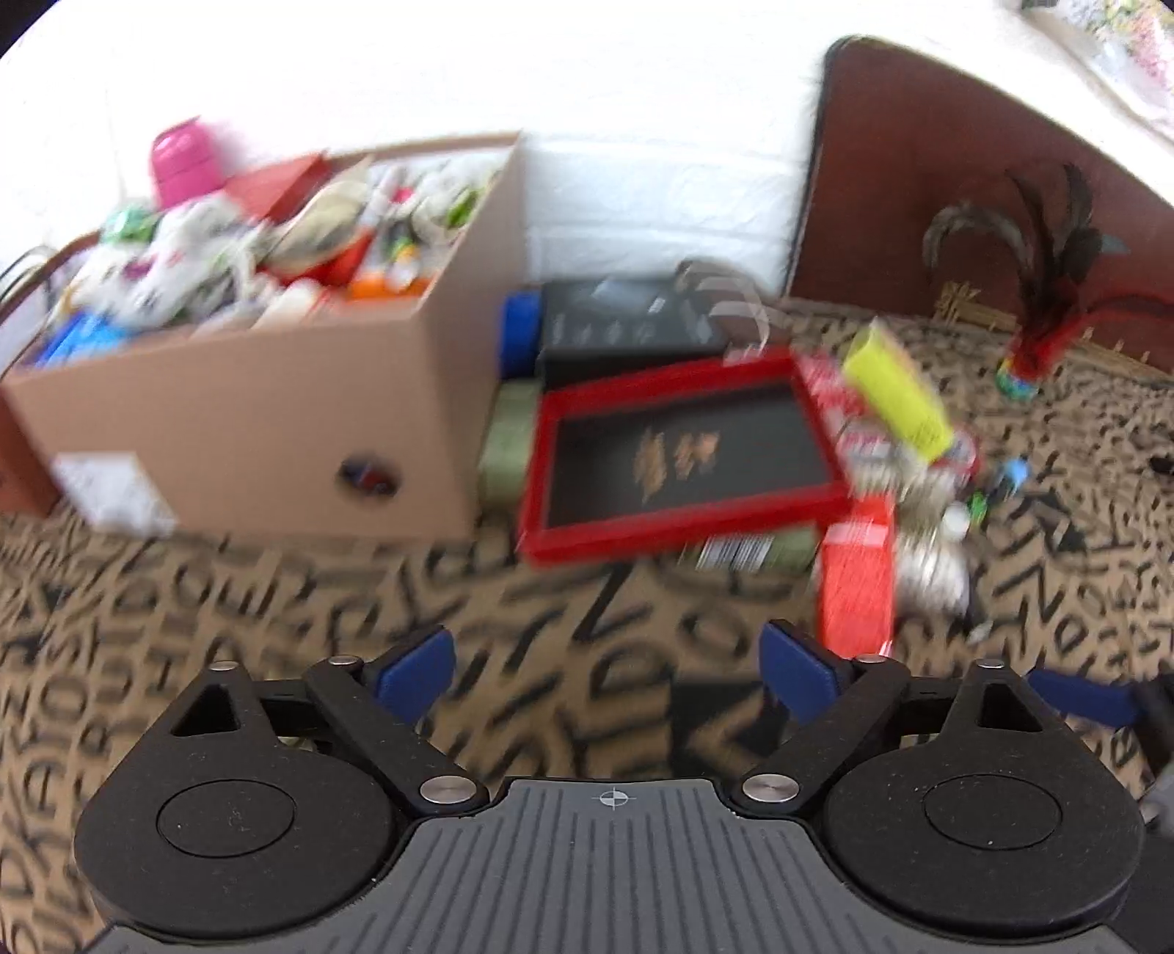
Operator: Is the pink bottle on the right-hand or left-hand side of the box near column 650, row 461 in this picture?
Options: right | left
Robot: left
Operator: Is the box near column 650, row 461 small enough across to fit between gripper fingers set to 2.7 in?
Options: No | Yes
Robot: No
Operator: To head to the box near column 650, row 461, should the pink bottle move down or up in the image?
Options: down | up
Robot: down
